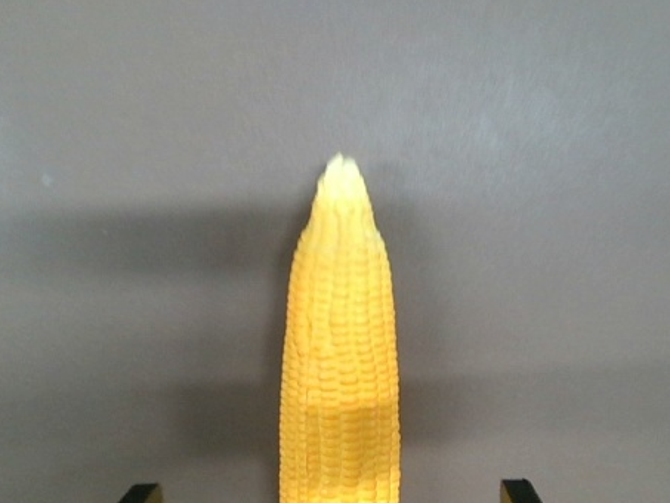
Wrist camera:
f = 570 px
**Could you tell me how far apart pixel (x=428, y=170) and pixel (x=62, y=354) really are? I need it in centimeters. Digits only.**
17.9

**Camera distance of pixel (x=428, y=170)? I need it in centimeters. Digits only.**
24.0

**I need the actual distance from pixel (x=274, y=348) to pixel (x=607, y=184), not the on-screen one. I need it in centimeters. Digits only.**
16.0

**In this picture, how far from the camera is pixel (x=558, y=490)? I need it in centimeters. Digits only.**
25.6

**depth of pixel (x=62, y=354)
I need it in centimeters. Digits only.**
25.9

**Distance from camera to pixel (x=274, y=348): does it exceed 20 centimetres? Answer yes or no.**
yes

